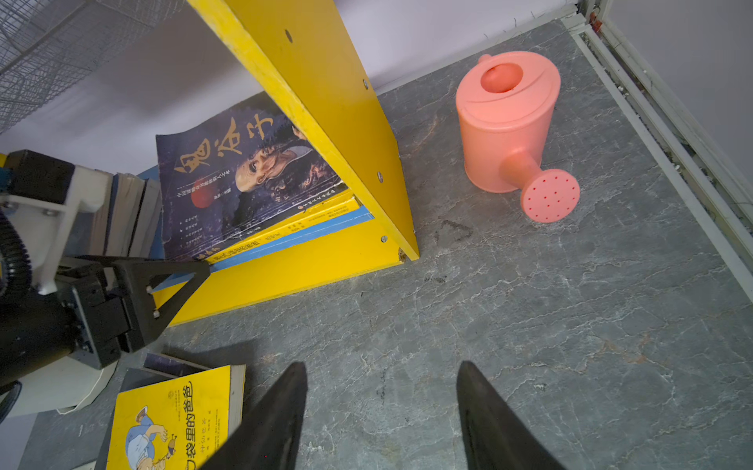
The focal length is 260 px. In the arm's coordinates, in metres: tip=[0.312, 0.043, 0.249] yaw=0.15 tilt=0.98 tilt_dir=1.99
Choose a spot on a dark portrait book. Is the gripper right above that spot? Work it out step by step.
Dark portrait book: at (244, 172)
Going straight down, the gripper lands at: (456, 368)
Error right in the image ≈ -0.167 m
Error up in the image ≈ 0.170 m
Image right, in the arm's axes = (cos(yaw), sin(yaw)) = (cos(0.15), sin(0.15)) = (0.989, 0.149)
Image up, in the arm's axes = (-sin(yaw), cos(yaw)) = (-0.149, 0.989)
Move = error right × image right + error up × image up = -0.167 × (0.989, 0.149) + 0.170 × (-0.149, 0.989) = (-0.190, 0.143) m
Goal = tip + move = (0.312, 0.043) + (-0.190, 0.143) = (0.122, 0.186) m
Distance to move = √((-0.190)² + 0.143²) = 0.238 m
Lined up (within 0.02 m)? 0.238 ≥ 0.02, so no
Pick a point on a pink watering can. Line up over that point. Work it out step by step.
Pink watering can: at (511, 123)
Going straight down, the gripper lands at: (456, 368)
Error right in the image ≈ 0.089 m
Error up in the image ≈ 0.195 m
Image right, in the arm's axes = (cos(yaw), sin(yaw)) = (cos(0.15), sin(0.15)) = (0.989, 0.149)
Image up, in the arm's axes = (-sin(yaw), cos(yaw)) = (-0.149, 0.989)
Move = error right × image right + error up × image up = 0.089 × (0.989, 0.149) + 0.195 × (-0.149, 0.989) = (0.059, 0.206) m
Goal = tip + move = (0.312, 0.043) + (0.059, 0.206) = (0.371, 0.249) m
Distance to move = √(0.059² + 0.206²) = 0.214 m
Already lined up (within 0.02 m)? 0.214 ≥ 0.02, so no
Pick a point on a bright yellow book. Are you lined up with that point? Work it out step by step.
Bright yellow book: at (176, 420)
Going straight down, the gripper lands at: (456, 368)
Error right in the image ≈ -0.361 m
Error up in the image ≈ -0.055 m
Image right, in the arm's axes = (cos(yaw), sin(yaw)) = (cos(0.15), sin(0.15)) = (0.989, 0.149)
Image up, in the arm's axes = (-sin(yaw), cos(yaw)) = (-0.149, 0.989)
Move = error right × image right + error up × image up = -0.361 × (0.989, 0.149) + (-0.055) × (-0.149, 0.989) = (-0.349, -0.108) m
Goal = tip + move = (0.312, 0.043) + (-0.349, -0.108) = (-0.037, -0.065) m
Distance to move = √((-0.349)² + (-0.108)²) = 0.365 m
Lined up (within 0.02 m)? 0.365 ≥ 0.02, so no
